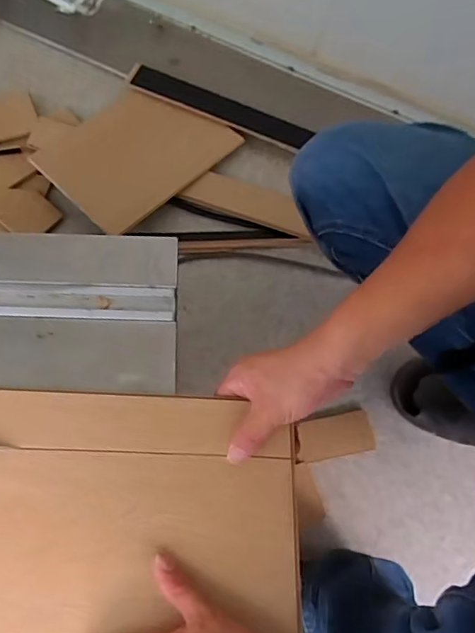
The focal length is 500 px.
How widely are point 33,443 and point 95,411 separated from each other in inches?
2.49

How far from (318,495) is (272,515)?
33.0 centimetres

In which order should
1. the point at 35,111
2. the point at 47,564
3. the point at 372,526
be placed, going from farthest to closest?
the point at 35,111 → the point at 372,526 → the point at 47,564

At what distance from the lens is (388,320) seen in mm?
434

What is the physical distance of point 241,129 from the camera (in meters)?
0.923

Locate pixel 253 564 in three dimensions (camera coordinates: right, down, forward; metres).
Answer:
(0.010, 0.213, 0.434)

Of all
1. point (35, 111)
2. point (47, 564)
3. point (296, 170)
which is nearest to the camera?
point (47, 564)

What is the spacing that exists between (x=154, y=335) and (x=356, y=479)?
442 millimetres

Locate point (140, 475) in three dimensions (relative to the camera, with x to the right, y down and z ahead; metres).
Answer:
(-0.090, 0.144, 0.441)

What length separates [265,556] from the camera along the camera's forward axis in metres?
0.439

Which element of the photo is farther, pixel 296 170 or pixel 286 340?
pixel 286 340

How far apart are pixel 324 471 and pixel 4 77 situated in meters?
0.935

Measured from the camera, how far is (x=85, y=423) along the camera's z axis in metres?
0.446

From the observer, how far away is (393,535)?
2.543 ft

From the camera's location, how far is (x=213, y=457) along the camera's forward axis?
45.8cm

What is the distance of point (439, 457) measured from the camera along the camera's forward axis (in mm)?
819

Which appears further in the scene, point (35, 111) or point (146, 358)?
point (35, 111)

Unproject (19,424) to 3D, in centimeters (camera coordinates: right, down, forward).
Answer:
(-20.2, 10.0, 43.2)

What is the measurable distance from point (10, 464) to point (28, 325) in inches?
5.33

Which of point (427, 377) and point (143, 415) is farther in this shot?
point (427, 377)

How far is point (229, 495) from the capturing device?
45.1cm

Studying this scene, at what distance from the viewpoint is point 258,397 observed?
44.2 centimetres

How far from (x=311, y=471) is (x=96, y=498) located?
409 mm
